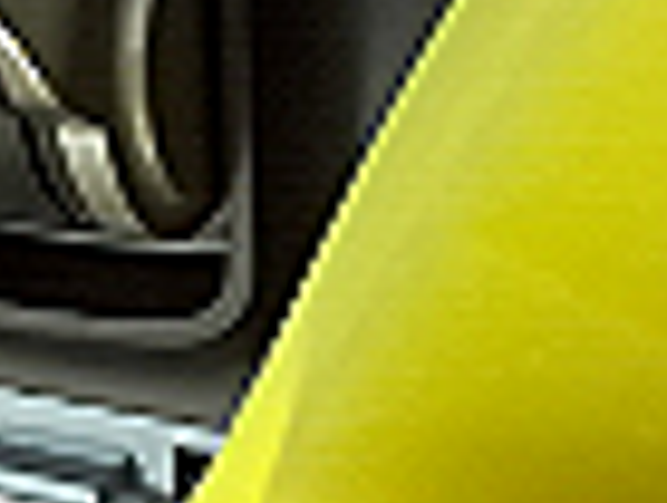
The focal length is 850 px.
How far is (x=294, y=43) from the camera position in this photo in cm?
31.7

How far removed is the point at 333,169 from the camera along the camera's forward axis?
327 mm

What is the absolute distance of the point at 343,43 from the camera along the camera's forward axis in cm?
31.4

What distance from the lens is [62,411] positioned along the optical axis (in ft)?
1.276

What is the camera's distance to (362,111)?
319 millimetres

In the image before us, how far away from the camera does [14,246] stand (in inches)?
16.20

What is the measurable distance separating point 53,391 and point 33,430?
2.3 cm

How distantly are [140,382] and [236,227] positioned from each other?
0.104 meters

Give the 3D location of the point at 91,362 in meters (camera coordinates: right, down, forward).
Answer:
(-0.109, 0.050, 0.379)

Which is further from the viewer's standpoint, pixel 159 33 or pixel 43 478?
pixel 43 478

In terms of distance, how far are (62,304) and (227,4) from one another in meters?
0.151

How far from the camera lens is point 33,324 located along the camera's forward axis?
35.5cm

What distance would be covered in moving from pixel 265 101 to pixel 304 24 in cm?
3.3

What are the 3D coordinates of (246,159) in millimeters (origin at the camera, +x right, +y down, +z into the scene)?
(-31, -33, 299)

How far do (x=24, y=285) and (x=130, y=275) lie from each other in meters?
0.048

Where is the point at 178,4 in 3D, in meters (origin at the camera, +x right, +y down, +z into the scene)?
(-0.049, -0.079, 0.268)

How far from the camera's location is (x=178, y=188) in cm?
28.1

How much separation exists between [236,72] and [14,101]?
3.05 inches

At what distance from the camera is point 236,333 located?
1.159ft

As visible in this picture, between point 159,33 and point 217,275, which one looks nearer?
point 159,33
